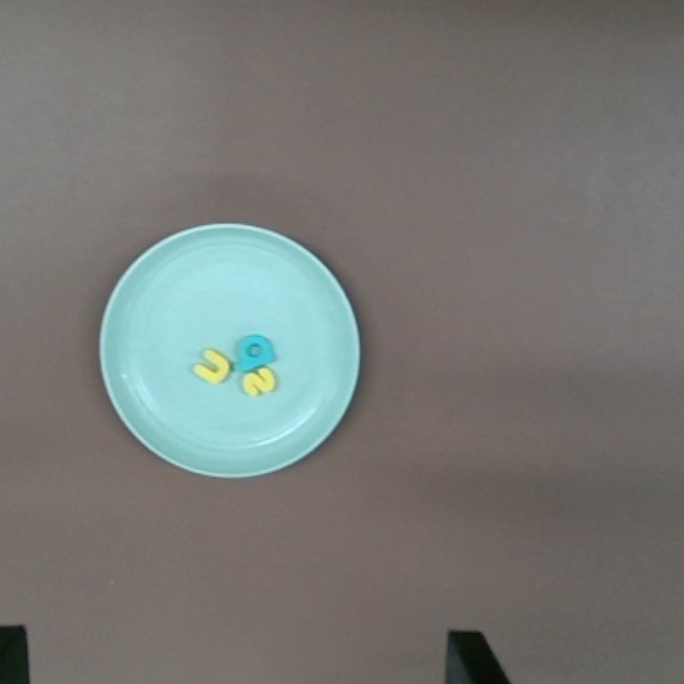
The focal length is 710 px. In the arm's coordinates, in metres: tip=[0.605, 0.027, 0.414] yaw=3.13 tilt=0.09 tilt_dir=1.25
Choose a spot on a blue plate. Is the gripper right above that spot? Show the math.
Blue plate: at (215, 285)
Going straight down, the gripper lands at: (286, 358)
Error right in the image ≈ -0.055 m
Error up in the image ≈ 0.058 m
Image right, in the arm's axes = (cos(yaw), sin(yaw)) = (cos(3.13), sin(3.13)) = (-1.000, 0.012)
Image up, in the arm's axes = (-sin(yaw), cos(yaw)) = (-0.012, -1.000)
Move = error right · image right + error up · image up = -0.055 · (-1.000, 0.012) + 0.058 · (-0.012, -1.000) = (0.054, -0.059) m
Goal = tip + move = (0.605, 0.027) + (0.054, -0.059) = (0.659, -0.032) m
Length of the move = √(0.054² + (-0.059)²) = 0.080 m
Lined up (within 0.02 m)? 0.080 ≥ 0.02, so no
